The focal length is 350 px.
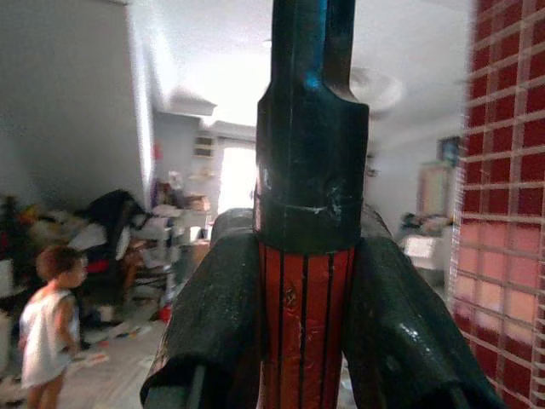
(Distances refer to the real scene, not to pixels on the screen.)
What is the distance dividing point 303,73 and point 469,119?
0.640 m

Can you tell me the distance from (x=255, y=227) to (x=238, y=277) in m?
0.015

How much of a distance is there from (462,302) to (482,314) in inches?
1.64

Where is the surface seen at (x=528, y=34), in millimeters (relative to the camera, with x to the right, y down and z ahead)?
(371, -251, 506)

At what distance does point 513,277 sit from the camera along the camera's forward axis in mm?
496

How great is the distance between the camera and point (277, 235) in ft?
0.227

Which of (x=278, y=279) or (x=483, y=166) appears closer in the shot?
(x=278, y=279)

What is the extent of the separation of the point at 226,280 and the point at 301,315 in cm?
2.0

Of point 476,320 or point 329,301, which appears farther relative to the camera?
point 476,320

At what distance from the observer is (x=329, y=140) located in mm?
62

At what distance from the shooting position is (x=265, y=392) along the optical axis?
84 mm

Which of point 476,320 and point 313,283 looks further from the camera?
point 476,320

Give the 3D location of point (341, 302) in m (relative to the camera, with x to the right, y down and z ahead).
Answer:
(0.014, 0.020, 0.073)

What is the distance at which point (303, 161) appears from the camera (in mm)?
64

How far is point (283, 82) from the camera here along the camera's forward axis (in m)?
0.063

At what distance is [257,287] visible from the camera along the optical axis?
6.4cm

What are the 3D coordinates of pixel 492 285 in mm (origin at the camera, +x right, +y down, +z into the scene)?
(332, 122, 525)

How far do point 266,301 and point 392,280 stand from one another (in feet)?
0.085

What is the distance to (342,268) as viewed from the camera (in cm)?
7.0

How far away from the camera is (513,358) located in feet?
1.570
